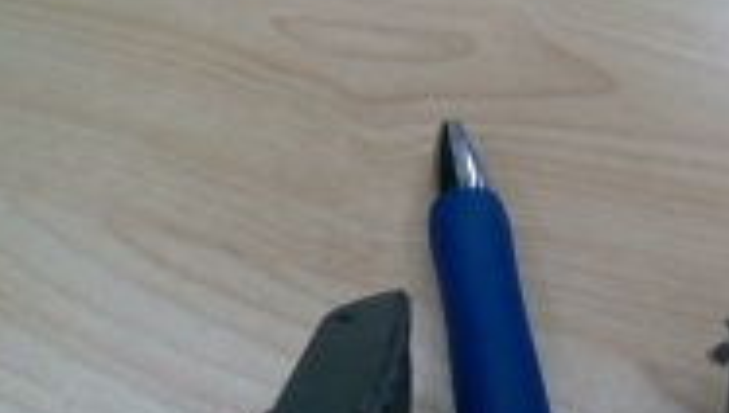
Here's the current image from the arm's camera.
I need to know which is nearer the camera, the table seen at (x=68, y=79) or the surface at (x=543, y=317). the surface at (x=543, y=317)
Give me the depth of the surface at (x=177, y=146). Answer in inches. 5.8 inches
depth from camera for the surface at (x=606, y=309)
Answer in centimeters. 11.7 centimeters
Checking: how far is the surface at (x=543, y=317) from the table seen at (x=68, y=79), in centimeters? 9.5 centimeters
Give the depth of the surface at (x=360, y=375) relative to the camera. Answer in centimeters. 7.8 centimeters
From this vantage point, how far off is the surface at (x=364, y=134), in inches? 5.7 inches
